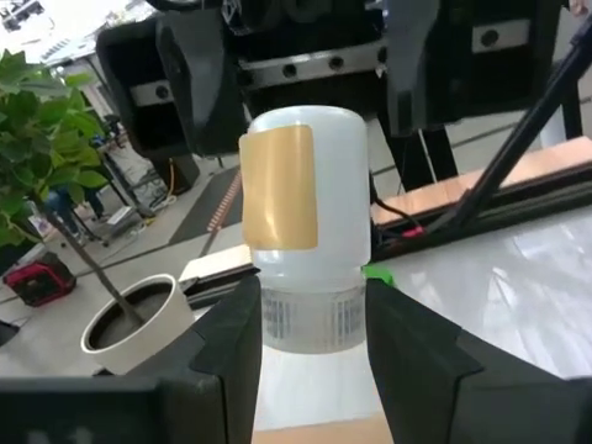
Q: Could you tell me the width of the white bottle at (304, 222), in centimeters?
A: around 3.4 cm
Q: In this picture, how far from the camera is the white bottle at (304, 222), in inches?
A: around 4.0 in
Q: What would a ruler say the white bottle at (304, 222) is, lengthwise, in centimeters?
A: around 6.4 cm
